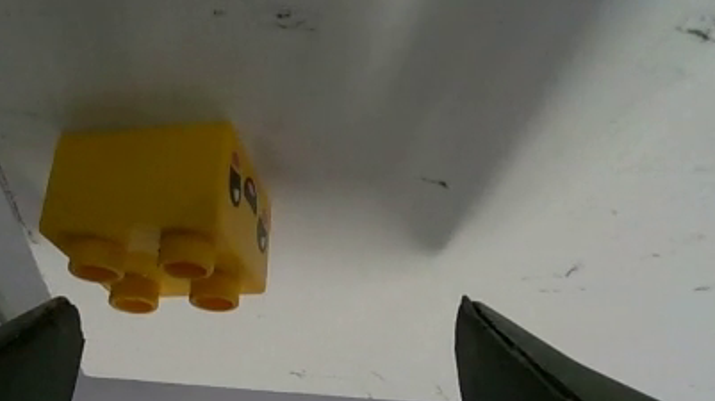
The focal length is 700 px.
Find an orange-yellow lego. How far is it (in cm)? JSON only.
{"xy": [156, 212], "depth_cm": 11.2}
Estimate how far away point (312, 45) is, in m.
0.099
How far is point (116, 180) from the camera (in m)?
0.116
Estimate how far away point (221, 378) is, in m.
0.284
